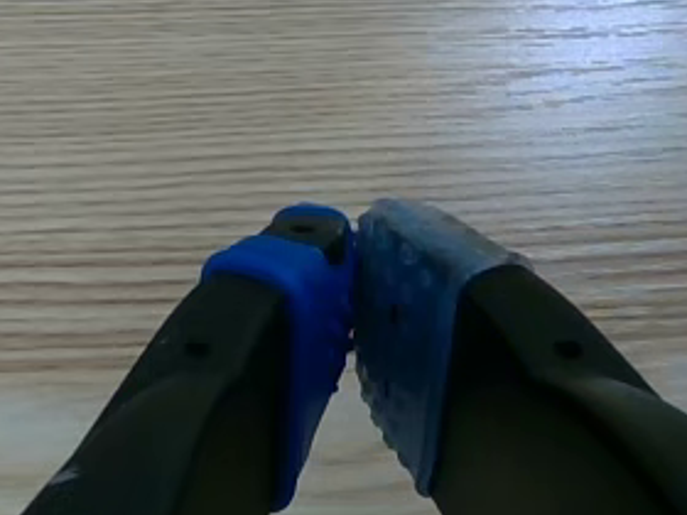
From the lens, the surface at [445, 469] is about 11.5 centimetres away.
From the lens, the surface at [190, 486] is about 7.4 centimetres away.
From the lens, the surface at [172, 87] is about 16.2 centimetres away.
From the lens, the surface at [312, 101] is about 16.5 centimetres away.
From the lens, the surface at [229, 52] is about 16.5 centimetres away.
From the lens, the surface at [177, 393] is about 8.3 centimetres away.
